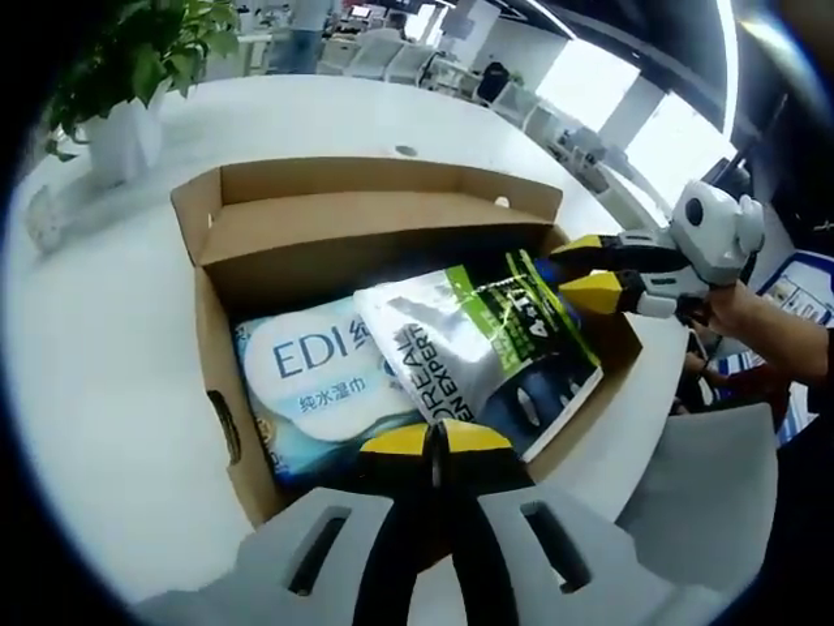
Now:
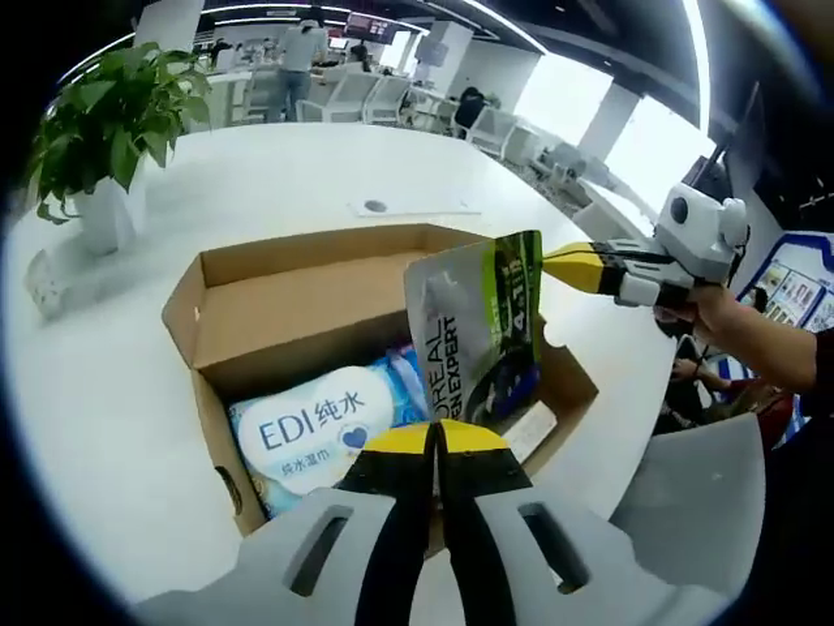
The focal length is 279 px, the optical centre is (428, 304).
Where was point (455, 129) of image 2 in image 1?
[477, 102]
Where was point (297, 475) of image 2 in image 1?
[320, 411]
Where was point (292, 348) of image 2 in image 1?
[328, 251]
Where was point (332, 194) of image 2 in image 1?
[362, 136]
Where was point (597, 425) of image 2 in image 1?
[623, 394]
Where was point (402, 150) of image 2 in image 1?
[429, 108]
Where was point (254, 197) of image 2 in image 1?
[279, 133]
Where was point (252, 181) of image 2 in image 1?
[276, 120]
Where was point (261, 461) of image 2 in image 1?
[272, 392]
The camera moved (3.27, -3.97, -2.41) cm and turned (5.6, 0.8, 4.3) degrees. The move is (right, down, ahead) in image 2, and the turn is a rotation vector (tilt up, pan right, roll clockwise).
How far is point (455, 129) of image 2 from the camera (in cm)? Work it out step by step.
In image 1: (477, 102)
Lens distortion: too large to triangulate
Depth ~ 275.2 cm
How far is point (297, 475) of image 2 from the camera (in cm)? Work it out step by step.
In image 1: (320, 411)
Lens distortion: too large to triangulate
Depth ~ 13.2 cm
